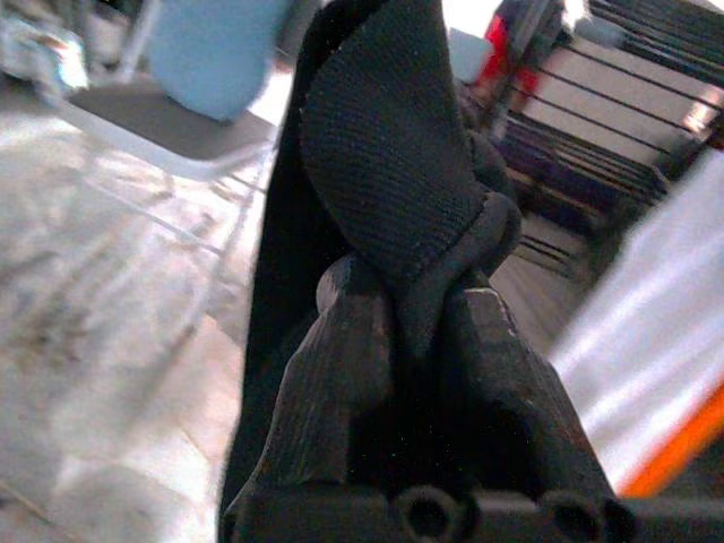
the depth at the point at 75,115, in centimetres? Just the number. 87.0
What's the 3D distance the point at 699,410 to the point at 643,268, in centimetres? Just the number. 20.1
What's the depth to the point at 389,286, in centimetres? Just the number. 7.2
Find the depth of the point at 394,239. Report lengths in centimetres. Just the number. 7.3
please estimate depth for the point at 699,410
Report lengths in centimetres. Just the number. 62.0
What's the depth to the point at 190,134, in centimetres? Just the number. 92.1
Let me know the depth of the point at 643,268. Report lengths in centimetres. Just the number. 64.6
